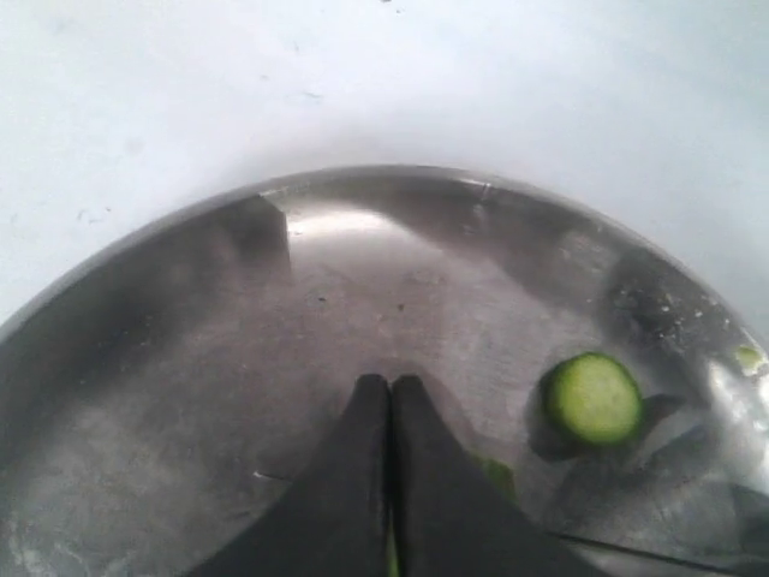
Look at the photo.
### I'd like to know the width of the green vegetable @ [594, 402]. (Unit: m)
0.027 m

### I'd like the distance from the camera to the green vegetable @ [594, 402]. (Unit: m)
0.165 m

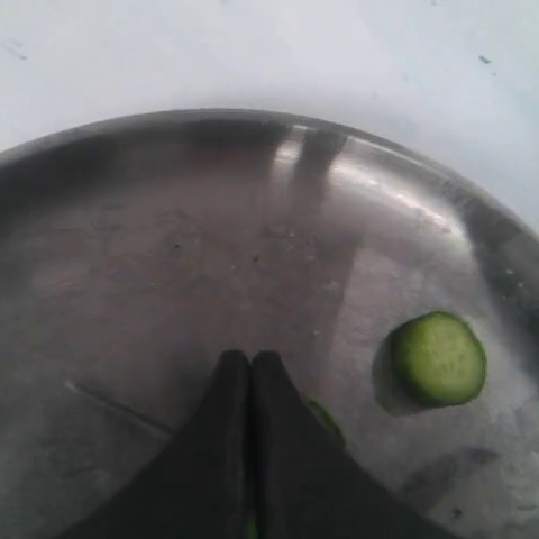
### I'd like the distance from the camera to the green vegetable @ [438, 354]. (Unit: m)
0.159 m

